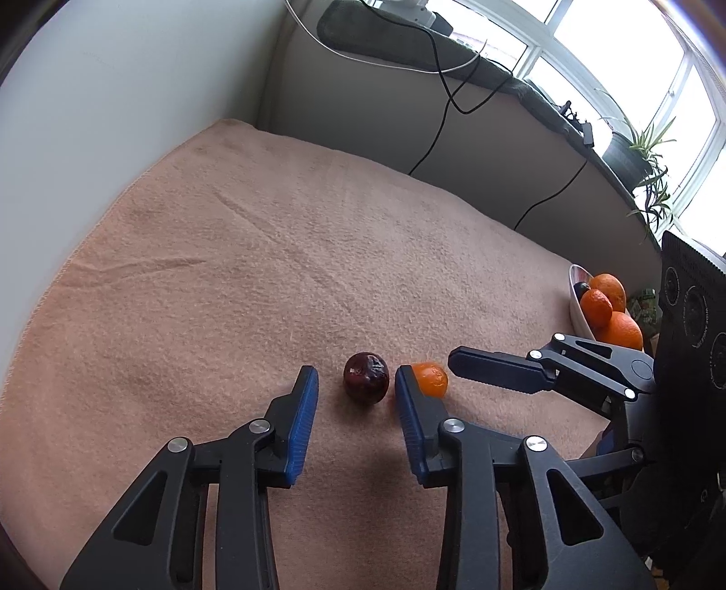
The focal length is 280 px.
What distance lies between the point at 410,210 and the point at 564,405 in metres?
0.222

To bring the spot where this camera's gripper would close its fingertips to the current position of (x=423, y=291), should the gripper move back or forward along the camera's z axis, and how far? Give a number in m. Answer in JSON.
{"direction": "forward", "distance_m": 0.059}

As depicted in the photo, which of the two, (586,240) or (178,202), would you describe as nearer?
(178,202)

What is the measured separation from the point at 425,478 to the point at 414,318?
0.381 feet

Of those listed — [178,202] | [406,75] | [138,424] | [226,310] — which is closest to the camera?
[138,424]

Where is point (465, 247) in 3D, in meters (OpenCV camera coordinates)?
(0.100, -0.051, 0.241)

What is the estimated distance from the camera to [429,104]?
12.80 inches

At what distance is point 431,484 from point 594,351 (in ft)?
0.438

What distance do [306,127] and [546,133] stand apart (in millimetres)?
402

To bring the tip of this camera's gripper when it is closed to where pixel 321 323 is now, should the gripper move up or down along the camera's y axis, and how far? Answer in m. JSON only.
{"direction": "up", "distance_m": 0.023}

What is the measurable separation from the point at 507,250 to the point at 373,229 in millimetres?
172

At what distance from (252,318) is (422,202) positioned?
0.204 meters

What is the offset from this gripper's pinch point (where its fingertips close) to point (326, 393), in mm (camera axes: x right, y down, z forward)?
(-14, 8, -6)

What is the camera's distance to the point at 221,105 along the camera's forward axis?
22.5 centimetres

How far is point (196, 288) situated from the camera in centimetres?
12.9

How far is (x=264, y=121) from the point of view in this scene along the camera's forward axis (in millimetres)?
363

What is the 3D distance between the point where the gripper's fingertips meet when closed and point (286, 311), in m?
0.049

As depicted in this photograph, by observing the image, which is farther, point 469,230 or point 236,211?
point 469,230

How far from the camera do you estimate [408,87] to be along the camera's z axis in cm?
30.8

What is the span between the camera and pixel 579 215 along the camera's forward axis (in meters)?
0.435

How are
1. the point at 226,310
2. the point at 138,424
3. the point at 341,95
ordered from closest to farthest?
the point at 138,424 → the point at 226,310 → the point at 341,95

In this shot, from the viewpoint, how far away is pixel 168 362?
103 millimetres

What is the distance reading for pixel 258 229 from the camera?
169mm

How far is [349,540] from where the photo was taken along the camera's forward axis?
0.085 m

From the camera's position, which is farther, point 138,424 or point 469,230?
point 469,230

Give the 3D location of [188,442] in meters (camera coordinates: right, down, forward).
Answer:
(-0.051, 0.042, 0.065)

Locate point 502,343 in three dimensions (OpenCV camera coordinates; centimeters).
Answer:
(11.0, 3.2, 18.9)
